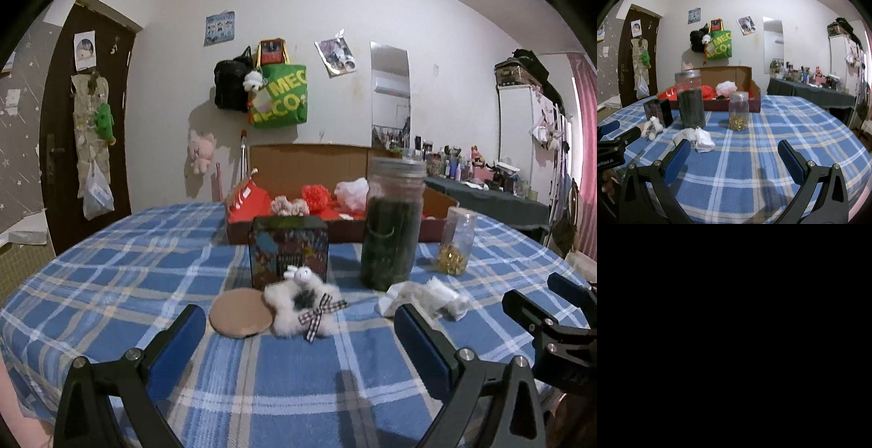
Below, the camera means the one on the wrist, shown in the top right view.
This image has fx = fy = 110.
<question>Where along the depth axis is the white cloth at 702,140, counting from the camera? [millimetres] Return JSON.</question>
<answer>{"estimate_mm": 160}</answer>
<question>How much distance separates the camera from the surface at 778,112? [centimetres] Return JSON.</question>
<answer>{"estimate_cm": 31.2}</answer>
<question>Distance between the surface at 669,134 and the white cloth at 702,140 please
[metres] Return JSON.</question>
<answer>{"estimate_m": 0.099}</answer>
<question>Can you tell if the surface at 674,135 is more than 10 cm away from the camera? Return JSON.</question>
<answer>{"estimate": true}</answer>
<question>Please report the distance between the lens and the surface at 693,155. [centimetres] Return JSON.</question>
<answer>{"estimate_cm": 15.0}</answer>
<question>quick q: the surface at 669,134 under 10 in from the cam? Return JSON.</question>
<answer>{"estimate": true}</answer>
